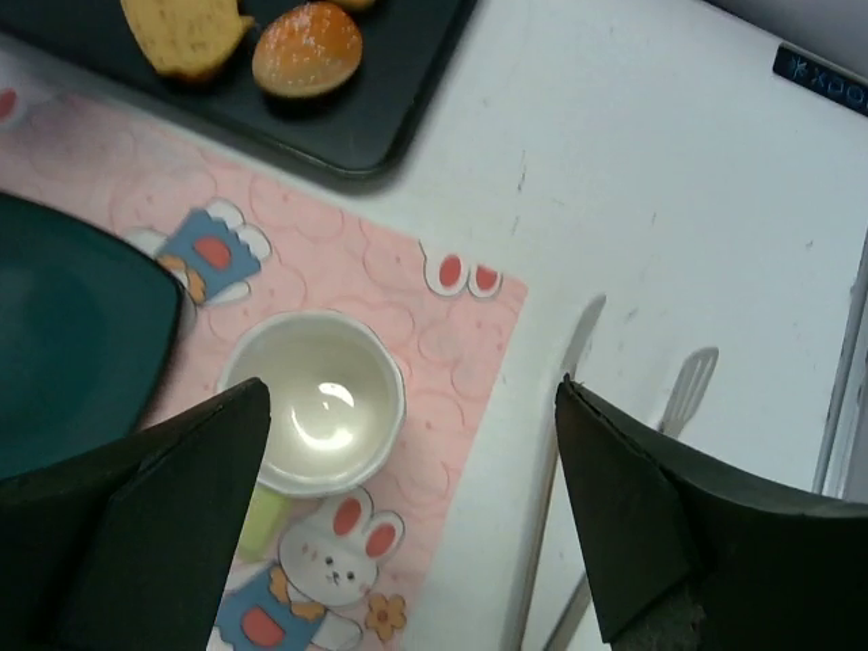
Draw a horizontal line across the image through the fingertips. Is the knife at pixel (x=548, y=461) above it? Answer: no
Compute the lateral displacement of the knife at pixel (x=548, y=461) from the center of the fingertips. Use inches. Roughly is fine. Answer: 3 inches right
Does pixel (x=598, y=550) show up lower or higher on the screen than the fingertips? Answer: lower
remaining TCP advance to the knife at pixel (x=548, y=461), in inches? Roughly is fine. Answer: 3 inches
